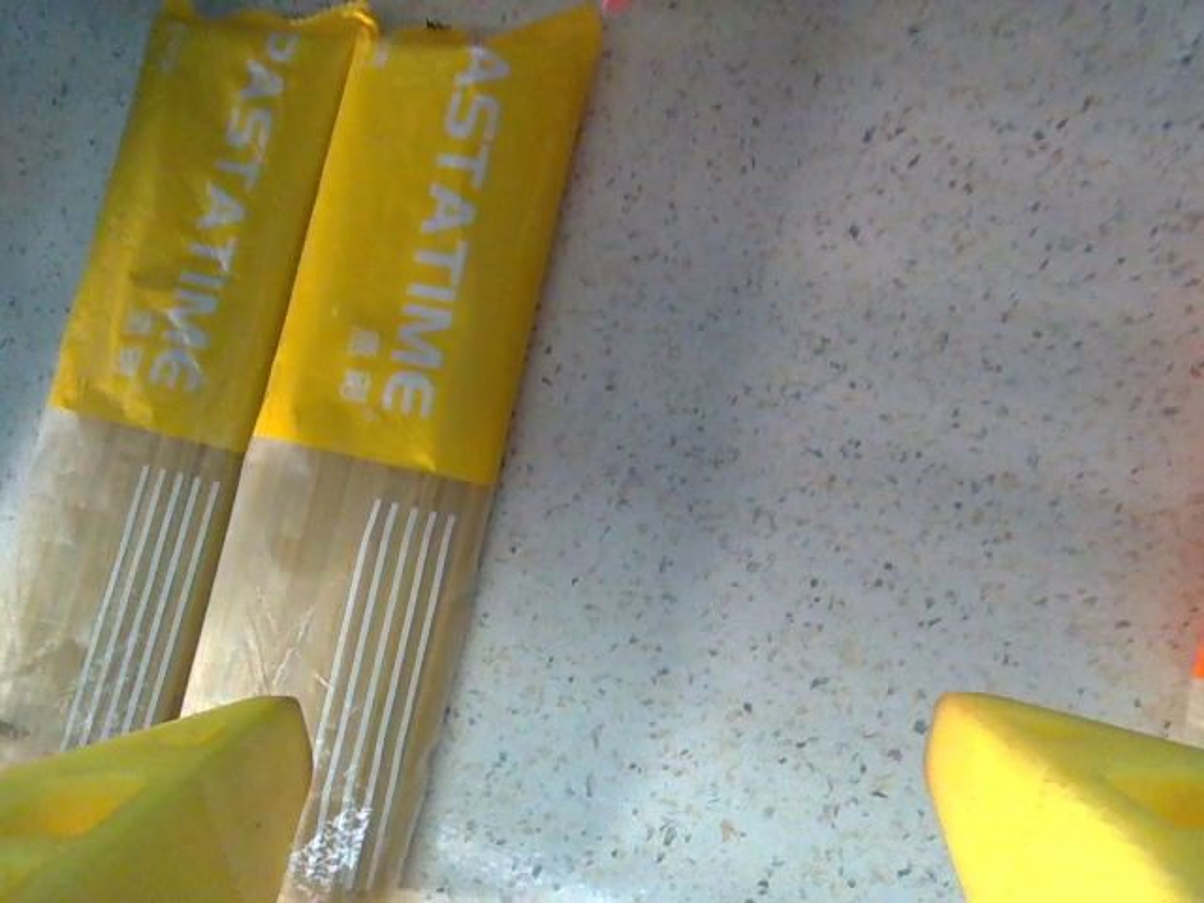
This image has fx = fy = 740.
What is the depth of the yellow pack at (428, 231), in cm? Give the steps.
True span: about 12.8 cm
Edges: (374, 460), (472, 46)
Span in the image = sqrt((472 - 374)^2 + (460 - 46)^2) = 425 px
Distance from the camera = focal length * true span / span in the image = 740 * 12.8 / 425 = 22.3 cm
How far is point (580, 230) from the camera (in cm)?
24.1
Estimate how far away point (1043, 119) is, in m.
0.215
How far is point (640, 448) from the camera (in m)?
0.227
